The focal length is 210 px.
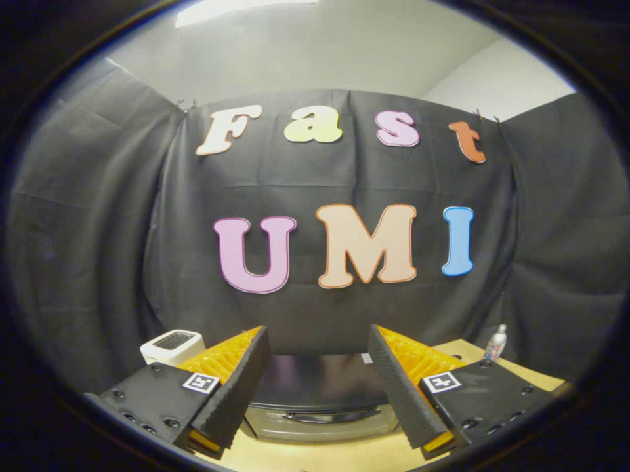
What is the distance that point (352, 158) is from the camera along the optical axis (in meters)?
0.705

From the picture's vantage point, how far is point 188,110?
0.764 meters

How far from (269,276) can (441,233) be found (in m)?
0.634

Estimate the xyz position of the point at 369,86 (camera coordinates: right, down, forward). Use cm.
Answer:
(32.5, -109.5, 100.0)

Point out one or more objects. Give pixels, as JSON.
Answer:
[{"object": "tabletop", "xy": [354, 455]}, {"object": "closed oven", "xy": [321, 410]}]

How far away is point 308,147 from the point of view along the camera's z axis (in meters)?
0.721

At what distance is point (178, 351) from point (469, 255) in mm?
1048

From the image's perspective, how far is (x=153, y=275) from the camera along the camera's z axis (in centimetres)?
69.1

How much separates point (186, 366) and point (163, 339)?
0.633 metres

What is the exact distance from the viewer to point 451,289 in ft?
2.219

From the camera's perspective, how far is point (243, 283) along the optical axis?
684 mm

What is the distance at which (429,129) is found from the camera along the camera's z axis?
718 mm

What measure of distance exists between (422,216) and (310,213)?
1.291 ft

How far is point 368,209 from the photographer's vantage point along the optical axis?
2.267 ft

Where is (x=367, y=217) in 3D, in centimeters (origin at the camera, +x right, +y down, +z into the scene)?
(17.2, -6.9, 68.9)
